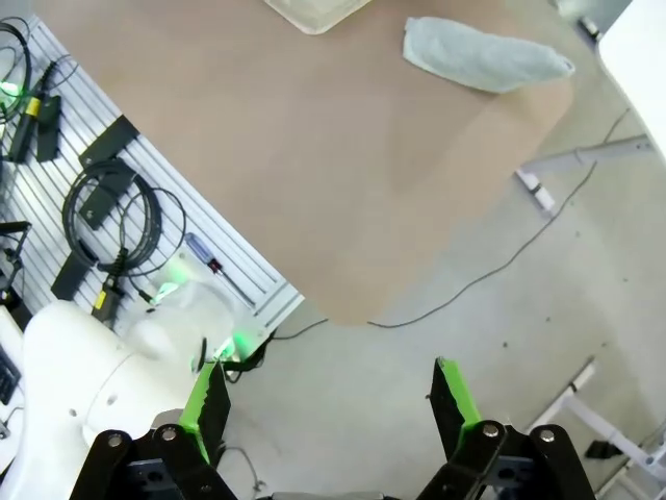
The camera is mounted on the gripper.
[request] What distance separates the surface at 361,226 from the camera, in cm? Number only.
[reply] 54.6
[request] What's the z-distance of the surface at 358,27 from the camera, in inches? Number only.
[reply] 20.2
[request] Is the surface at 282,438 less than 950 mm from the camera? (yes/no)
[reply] No
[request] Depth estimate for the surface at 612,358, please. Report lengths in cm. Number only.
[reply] 157.6
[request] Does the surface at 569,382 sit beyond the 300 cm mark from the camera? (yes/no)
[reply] No
